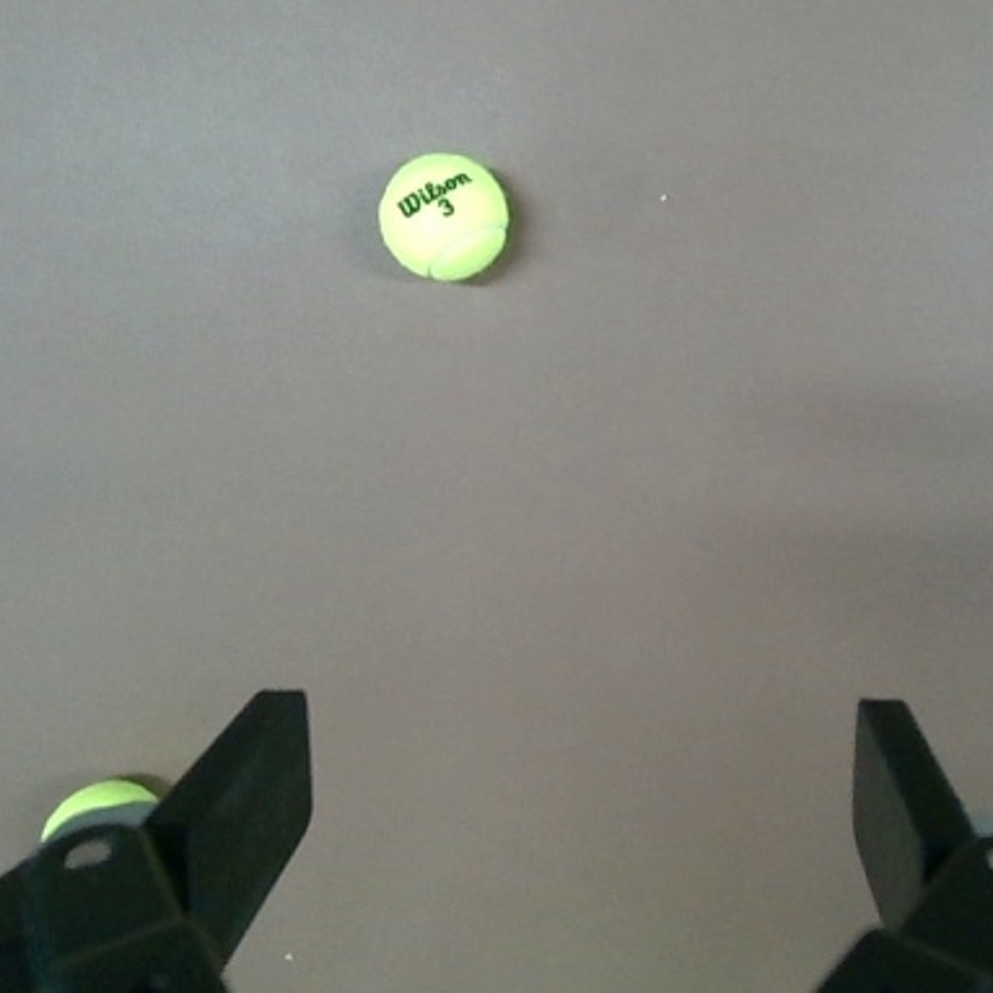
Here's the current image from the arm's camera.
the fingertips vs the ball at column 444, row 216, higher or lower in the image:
Lower
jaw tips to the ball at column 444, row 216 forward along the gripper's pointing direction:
36.7 cm
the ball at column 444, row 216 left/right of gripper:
Left
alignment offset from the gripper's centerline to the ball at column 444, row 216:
Left by 9.4 cm, up by 11.6 cm
